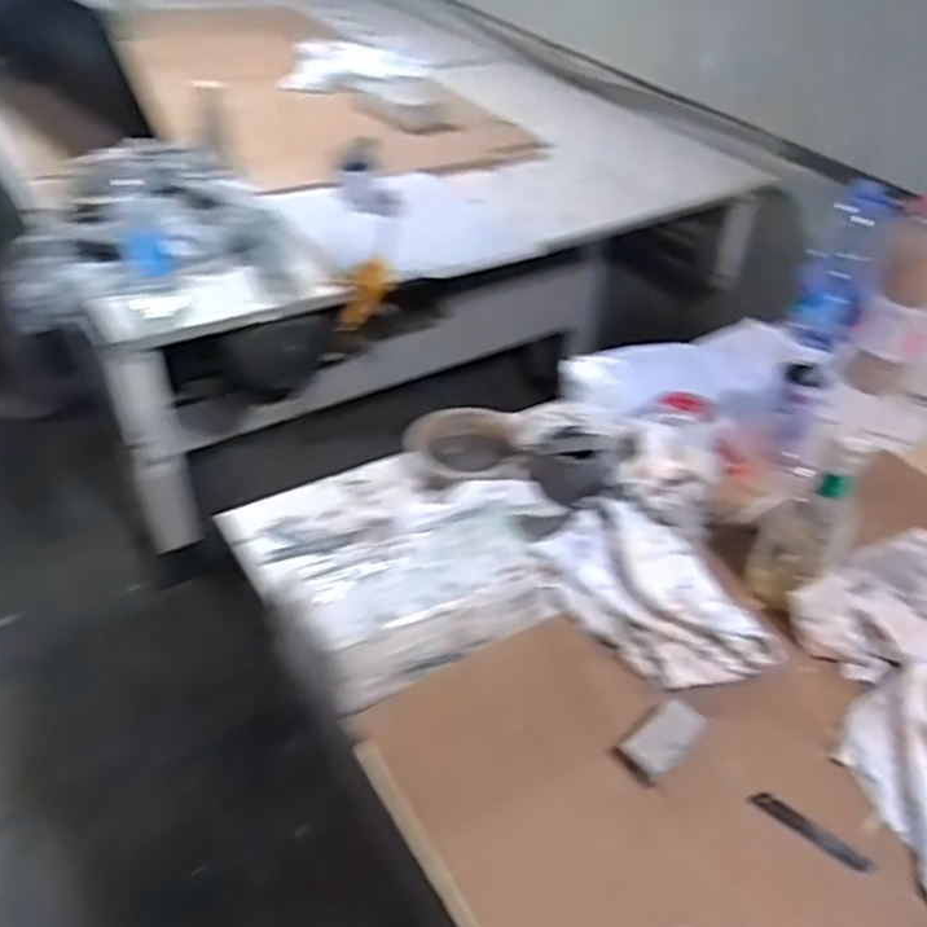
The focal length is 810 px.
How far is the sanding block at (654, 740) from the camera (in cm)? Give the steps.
Edges: (630, 770), (693, 707)
Actual size across the line of sight ≈ 7.3 cm
Size in the image = √((693 − 630)² + (770 − 707)²) = 89 px
Distance = focal length × actual size / size in the image = 810 × 7.3 / 89 = 66.4 cm
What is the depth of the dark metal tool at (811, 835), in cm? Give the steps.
Edges: (755, 794), (871, 871)
Actual size across the line of sight ≈ 10.9 cm
Size in the image = √((871 − 755)² + (871 − 794)²) = 139 px
Distance = focal length × actual size / size in the image = 810 × 10.9 / 139 = 63.5 cm
